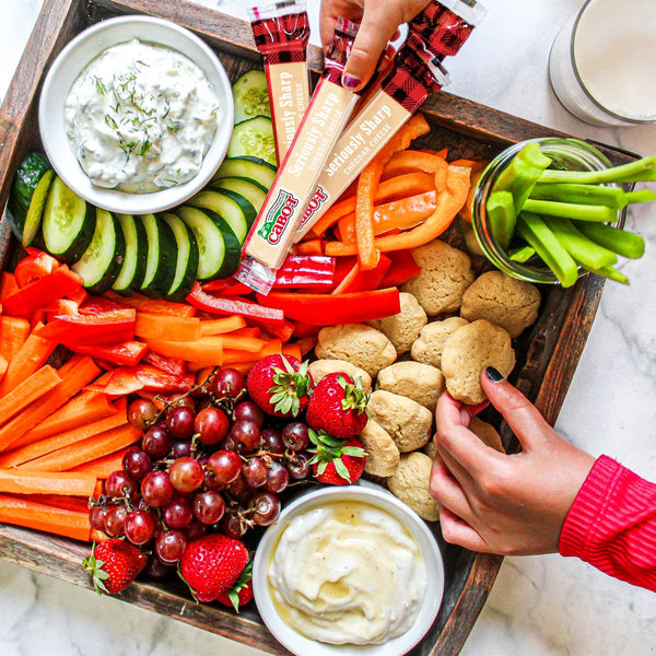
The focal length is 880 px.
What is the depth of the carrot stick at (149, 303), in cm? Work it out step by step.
Edge pixels: (103, 295), (195, 314)
Real size ≈ 5.8 cm
Apparent size = sqrt((195 - 103)^2 + (314 - 295)^2) = 94 px
Depth = focal length * real size / apparent size = 880 * 5.8 / 94 = 54.3 cm
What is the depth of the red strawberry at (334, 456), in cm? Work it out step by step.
Edge pixels: (308, 452), (366, 452)
Real size ≈ 3.4 cm
Apparent size = 366 - 308 = 58 px
Depth = focal length * real size / apparent size = 880 * 3.4 / 58 = 51.6 cm
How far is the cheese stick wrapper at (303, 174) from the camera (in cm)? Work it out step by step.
Edge pixels: (357, 31), (248, 287)
Real size ≈ 16.6 cm
Apparent size = sqrt((357 - 248)^2 + (287 - 31)^2) = 278 px
Depth = focal length * real size / apparent size = 880 * 16.6 / 278 = 52.5 cm
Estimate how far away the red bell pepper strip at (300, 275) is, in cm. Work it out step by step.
Edge pixels: (277, 273), (334, 275)
Real size ≈ 3.6 cm
Apparent size = sqrt((334 - 277)^2 + (275 - 273)^2) = 57 px
Depth = focal length * real size / apparent size = 880 * 3.6 / 57 = 55.6 cm
